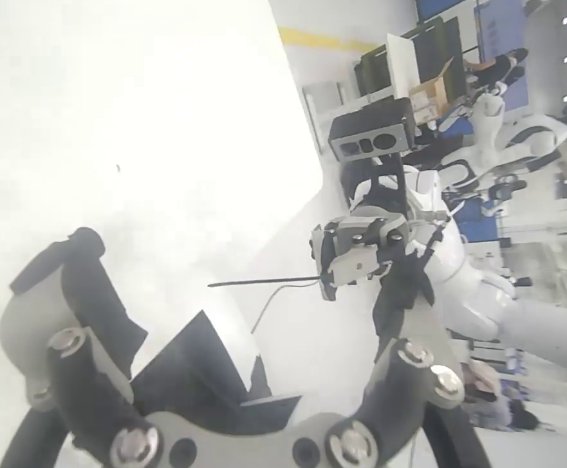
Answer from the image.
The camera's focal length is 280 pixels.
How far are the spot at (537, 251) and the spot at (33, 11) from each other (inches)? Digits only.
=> 271.0
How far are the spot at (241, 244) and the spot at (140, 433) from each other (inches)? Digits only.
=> 16.7
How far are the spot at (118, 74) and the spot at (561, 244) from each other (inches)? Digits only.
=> 276.2
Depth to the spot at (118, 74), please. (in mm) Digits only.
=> 333
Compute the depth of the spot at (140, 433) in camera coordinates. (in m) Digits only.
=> 0.054
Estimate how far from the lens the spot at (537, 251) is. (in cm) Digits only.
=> 543.6
